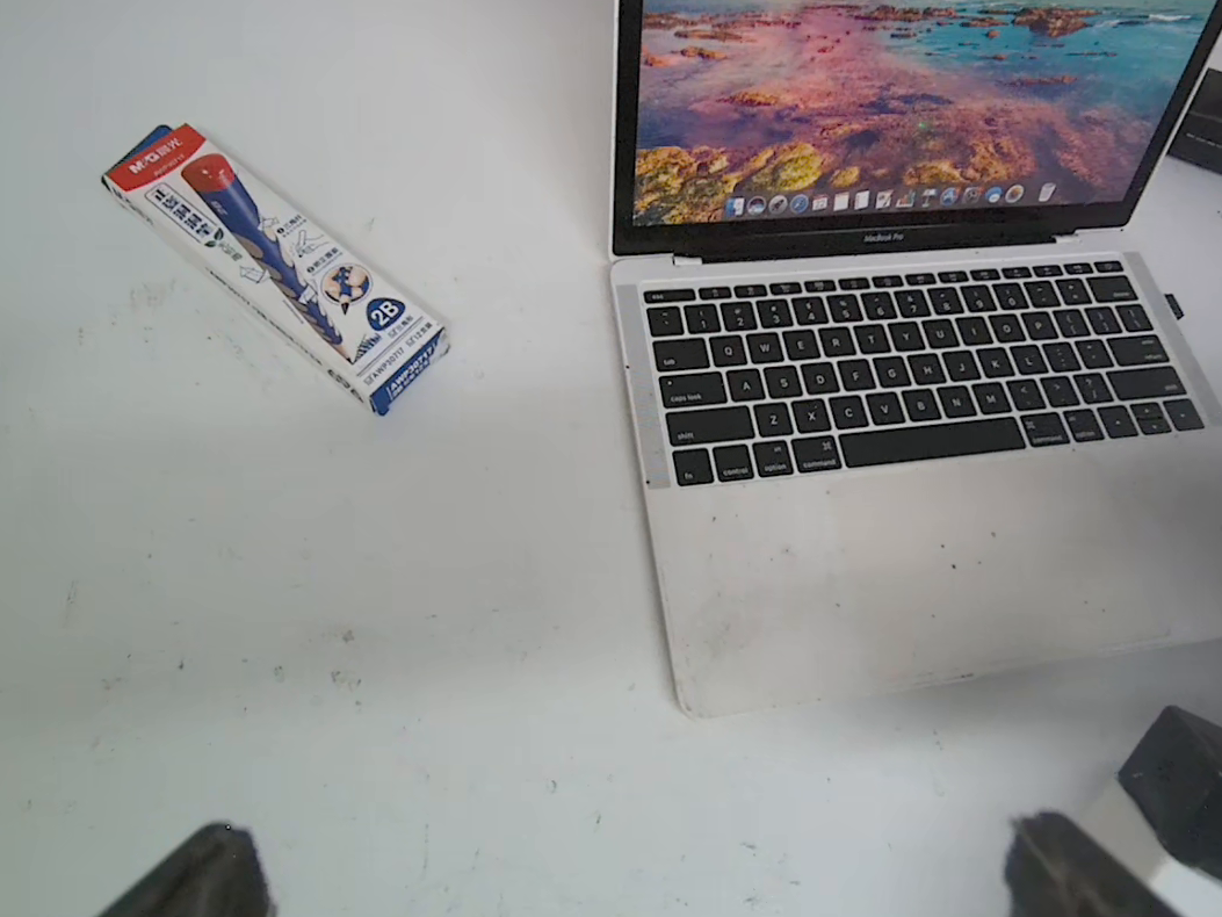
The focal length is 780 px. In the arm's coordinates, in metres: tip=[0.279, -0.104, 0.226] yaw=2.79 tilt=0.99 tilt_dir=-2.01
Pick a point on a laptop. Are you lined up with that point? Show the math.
Laptop: at (925, 363)
Spot straight below the gripper: (566, 878)
Offset right in the image: about 0.173 m
Offset up in the image: about 0.211 m
Image right, in the arm's axes = (cos(yaw), sin(yaw)) = (cos(2.79), sin(2.79)) = (-0.939, 0.344)
Image up, in the arm's axes = (-sin(yaw), cos(yaw)) = (-0.344, -0.939)
Move = offset right * image right + offset up * image up = 0.173 * (-0.939, 0.344) + 0.211 * (-0.344, -0.939) = (-0.235, -0.139) m
New position = tip + move = (0.279, -0.104) + (-0.235, -0.139) = (0.044, -0.243) m
Length of the move = sqrt((-0.235)^2 + (-0.139)^2) = 0.273 m
Lined up (within 0.02 m)? 0.273 >= 0.02, so no
